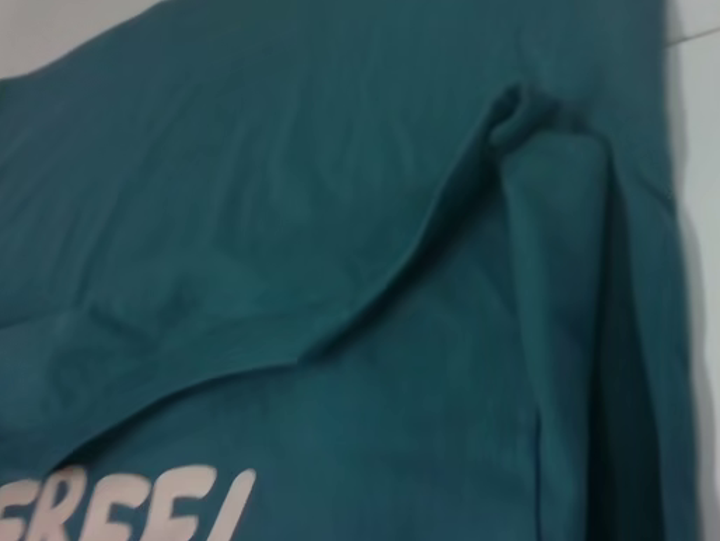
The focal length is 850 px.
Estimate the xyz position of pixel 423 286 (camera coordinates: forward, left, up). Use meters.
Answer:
(0.353, -0.027, -0.007)

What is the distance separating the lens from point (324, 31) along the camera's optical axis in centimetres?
49.3

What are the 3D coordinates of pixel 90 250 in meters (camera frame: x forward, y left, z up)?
(0.515, 0.160, 0.012)

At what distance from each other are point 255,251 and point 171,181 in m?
0.105

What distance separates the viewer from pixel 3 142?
0.663m

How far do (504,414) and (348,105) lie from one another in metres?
0.209

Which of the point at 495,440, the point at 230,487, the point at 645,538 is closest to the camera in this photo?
the point at 645,538

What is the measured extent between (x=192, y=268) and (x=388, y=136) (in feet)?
0.412

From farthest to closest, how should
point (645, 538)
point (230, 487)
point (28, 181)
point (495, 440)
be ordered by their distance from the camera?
point (28, 181) → point (230, 487) → point (495, 440) → point (645, 538)

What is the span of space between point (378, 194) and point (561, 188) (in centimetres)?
9.9

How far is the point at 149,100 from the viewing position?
1.870ft

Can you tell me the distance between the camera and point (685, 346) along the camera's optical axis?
278mm

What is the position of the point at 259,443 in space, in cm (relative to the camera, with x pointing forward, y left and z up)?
(36.1, 4.2, -7.3)

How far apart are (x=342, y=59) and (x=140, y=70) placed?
193 millimetres

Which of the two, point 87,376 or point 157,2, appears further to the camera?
point 157,2

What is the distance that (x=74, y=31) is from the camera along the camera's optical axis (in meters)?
0.698

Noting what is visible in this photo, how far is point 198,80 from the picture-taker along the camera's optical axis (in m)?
0.547

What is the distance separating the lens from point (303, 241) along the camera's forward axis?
0.411 meters

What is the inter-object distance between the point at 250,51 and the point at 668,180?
30.1cm

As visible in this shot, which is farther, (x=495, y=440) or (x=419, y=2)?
(x=419, y=2)

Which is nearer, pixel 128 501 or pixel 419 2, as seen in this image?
pixel 128 501

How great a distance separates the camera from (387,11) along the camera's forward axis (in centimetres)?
46.8

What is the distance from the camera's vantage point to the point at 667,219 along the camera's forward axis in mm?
303
